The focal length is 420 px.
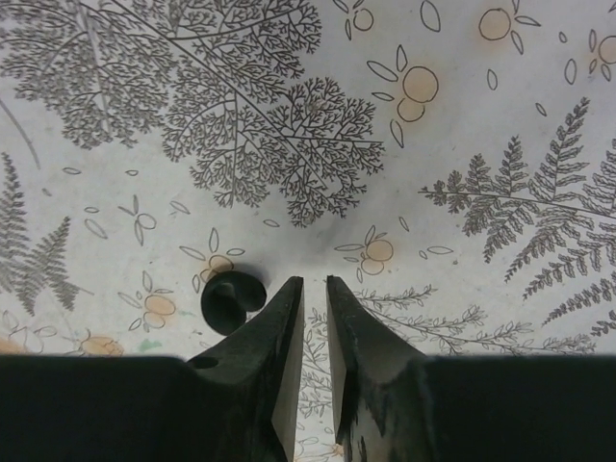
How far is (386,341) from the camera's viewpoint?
0.281ft

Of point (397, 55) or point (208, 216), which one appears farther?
point (208, 216)

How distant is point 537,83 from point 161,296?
6.12 inches

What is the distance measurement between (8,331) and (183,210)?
0.378ft

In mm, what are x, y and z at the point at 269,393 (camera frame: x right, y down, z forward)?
(-6, 25, 65)

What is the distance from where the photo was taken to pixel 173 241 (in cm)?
15.8

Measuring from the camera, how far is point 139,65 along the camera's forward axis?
12.4 cm

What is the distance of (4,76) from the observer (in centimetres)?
12.8

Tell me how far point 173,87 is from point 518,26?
100mm

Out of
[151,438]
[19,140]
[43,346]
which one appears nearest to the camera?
[151,438]

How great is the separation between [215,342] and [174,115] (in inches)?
4.00

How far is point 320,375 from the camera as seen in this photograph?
0.194 m

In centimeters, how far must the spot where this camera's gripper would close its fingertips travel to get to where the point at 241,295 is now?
3.2

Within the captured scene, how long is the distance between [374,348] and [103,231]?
120 millimetres

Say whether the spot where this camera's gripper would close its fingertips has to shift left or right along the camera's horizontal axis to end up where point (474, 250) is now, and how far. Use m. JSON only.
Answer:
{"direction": "right", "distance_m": 0.059}

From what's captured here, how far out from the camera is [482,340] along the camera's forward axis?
175mm

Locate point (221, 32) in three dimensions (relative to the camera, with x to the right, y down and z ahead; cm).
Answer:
(-2.4, -5.6, 11.8)

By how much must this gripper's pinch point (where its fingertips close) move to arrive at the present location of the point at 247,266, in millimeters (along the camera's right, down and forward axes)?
(-26, -6, 13)

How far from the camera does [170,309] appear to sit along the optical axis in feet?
0.580

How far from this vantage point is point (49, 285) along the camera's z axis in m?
0.174

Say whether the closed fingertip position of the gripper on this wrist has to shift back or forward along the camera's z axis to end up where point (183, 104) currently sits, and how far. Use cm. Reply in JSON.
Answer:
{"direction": "back", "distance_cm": 2.0}

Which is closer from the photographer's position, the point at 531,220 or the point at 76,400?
the point at 76,400

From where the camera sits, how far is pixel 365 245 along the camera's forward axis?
153 mm

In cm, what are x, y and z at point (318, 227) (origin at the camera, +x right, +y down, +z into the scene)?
(0.4, -0.1, 15.0)

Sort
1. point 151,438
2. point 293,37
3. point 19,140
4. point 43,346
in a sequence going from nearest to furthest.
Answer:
point 151,438, point 293,37, point 19,140, point 43,346

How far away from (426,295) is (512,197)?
49 mm

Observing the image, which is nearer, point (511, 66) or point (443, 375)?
point (443, 375)
